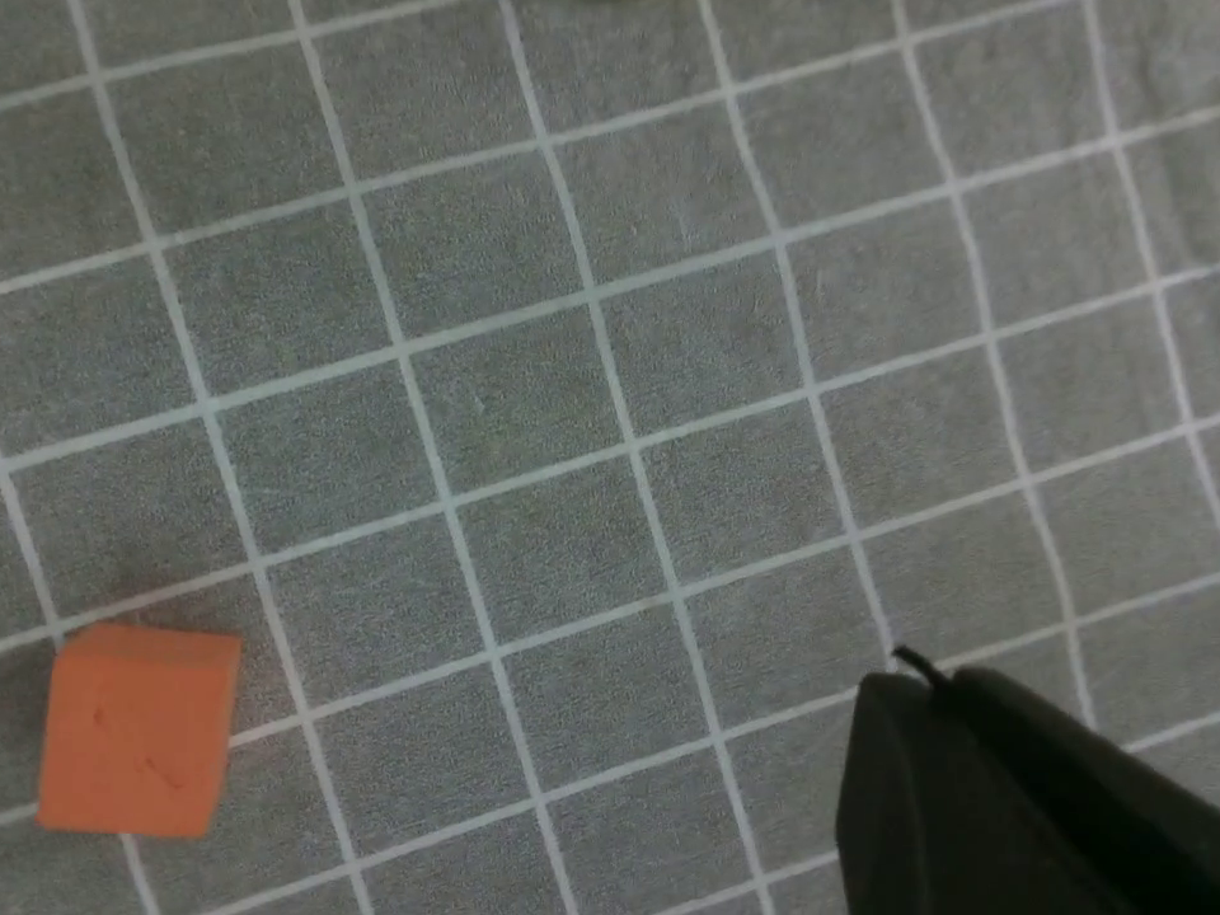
Q: Estimate depth: the orange cube @ (x=137, y=727). Give it in centimeters. Just the number.
A: 23.8
Q: How broad is the orange cube @ (x=137, y=727)? Give it in centimeters. Just the number.
A: 3.8
